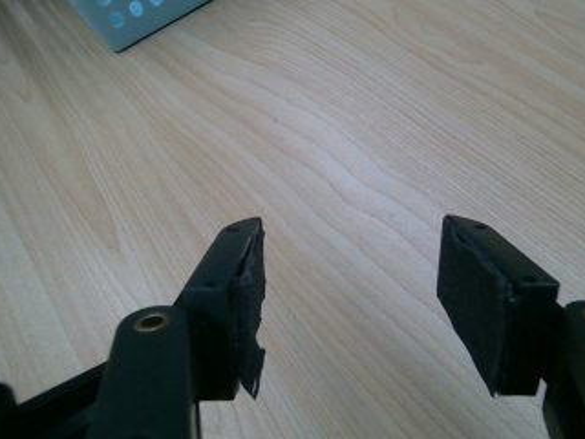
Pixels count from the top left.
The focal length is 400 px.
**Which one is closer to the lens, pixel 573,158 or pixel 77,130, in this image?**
pixel 573,158

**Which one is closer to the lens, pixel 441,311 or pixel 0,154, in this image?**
pixel 441,311

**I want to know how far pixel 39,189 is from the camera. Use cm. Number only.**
24.0

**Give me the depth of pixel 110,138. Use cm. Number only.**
25.1

